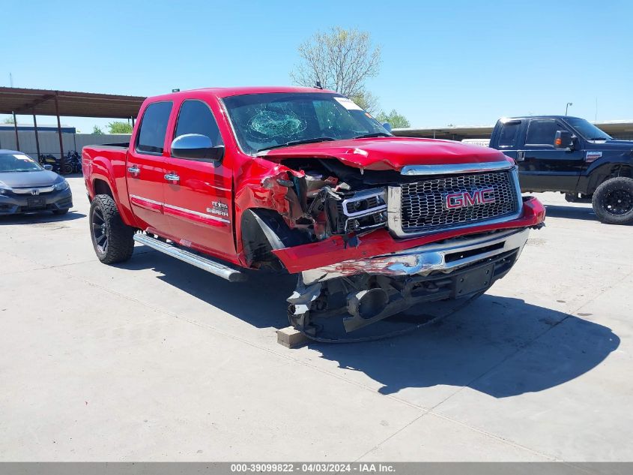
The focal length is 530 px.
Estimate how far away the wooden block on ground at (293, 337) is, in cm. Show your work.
Opposite edges: (276, 340), (307, 340)
Physical size: about 24.3 cm
Apparent size = 307 - 276 = 31 px
Depth = focal length * physical size / apparent size = 530 * 24.3 / 31 = 415.5 cm
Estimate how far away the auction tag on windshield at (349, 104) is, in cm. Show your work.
Opposite edges: (334, 97), (361, 109)
Physical size: about 29.9 cm
Apparent size = sqrt((361 - 334)^2 + (109 - 97)^2) = 30 px
Depth = focal length * physical size / apparent size = 530 * 29.9 / 30 = 528.2 cm
